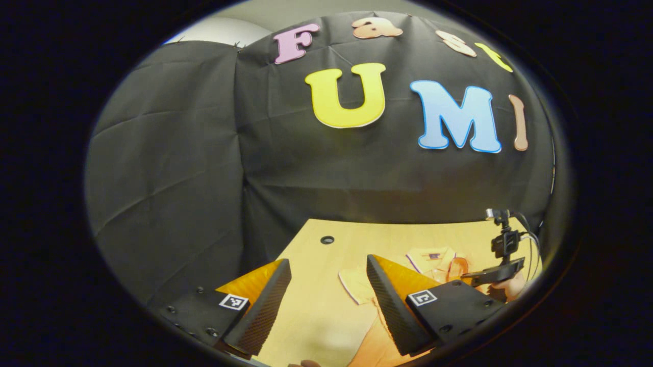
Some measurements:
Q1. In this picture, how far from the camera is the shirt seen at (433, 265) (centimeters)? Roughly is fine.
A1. 40 cm

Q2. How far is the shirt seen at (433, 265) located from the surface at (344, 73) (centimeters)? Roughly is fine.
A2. 96 cm

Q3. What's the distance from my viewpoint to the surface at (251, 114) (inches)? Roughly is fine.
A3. 30 in

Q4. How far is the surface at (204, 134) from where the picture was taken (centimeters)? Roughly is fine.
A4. 62 cm

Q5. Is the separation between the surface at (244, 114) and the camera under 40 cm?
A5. no

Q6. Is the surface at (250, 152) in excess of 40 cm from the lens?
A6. yes

